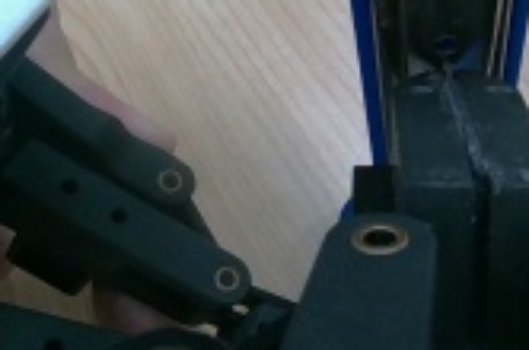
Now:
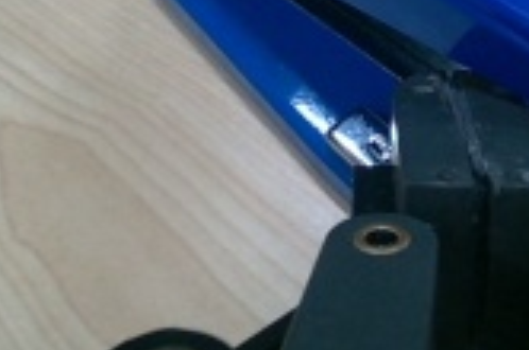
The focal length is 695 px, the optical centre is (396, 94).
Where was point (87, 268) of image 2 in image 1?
out of view
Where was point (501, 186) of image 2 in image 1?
on the gripper
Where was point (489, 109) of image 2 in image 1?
on the gripper
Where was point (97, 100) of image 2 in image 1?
out of view
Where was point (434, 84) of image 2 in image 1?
on the gripper
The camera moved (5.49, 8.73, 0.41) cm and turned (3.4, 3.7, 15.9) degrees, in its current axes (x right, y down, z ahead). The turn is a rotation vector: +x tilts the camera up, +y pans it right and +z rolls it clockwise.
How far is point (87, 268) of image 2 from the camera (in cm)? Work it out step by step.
Same point in image 1: out of view, so can't triangulate
Depth by eye ≈ 13.5 cm
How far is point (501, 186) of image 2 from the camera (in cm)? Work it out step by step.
Same point in image 1: it moves with the camera, so can't triangulate
Depth by eye ≈ 7.7 cm
